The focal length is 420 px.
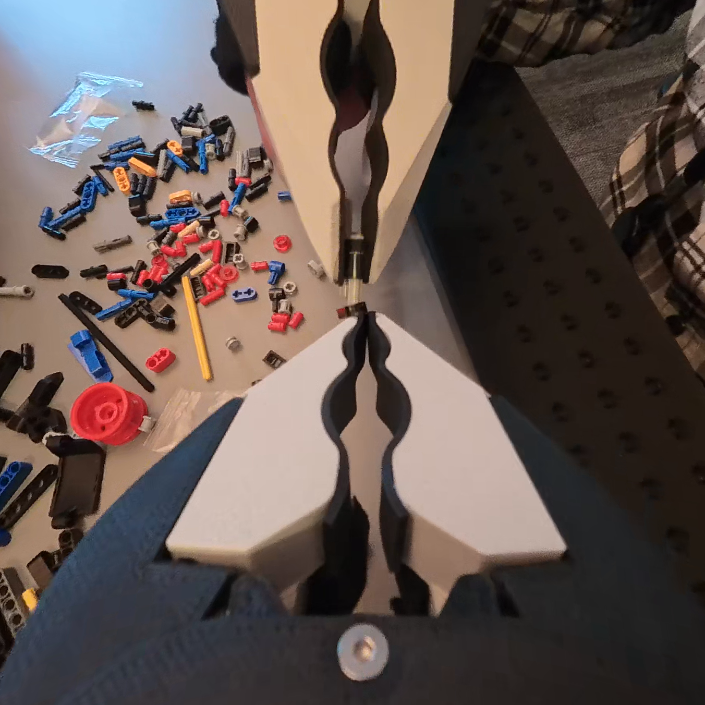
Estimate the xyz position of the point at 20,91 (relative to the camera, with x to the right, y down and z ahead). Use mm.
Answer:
(-267, -210, 356)

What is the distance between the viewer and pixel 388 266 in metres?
0.260

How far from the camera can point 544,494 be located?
7.1 cm

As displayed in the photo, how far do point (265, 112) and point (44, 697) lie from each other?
138mm

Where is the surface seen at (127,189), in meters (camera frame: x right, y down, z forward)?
(-0.155, -0.113, 0.300)

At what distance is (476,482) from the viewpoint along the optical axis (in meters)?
0.073

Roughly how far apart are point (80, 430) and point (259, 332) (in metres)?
0.105

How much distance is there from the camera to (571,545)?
2.47 inches

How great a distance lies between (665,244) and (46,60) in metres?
0.486

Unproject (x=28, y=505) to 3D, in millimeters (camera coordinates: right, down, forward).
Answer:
(-172, 82, 229)

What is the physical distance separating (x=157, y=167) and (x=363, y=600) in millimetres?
310

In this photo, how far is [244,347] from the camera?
0.825 ft

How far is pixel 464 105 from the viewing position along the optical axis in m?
0.275

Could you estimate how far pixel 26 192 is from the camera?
0.315 m

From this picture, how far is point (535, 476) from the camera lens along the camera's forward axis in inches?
2.91

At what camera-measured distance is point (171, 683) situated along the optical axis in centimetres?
4.7

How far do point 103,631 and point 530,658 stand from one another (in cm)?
5.4
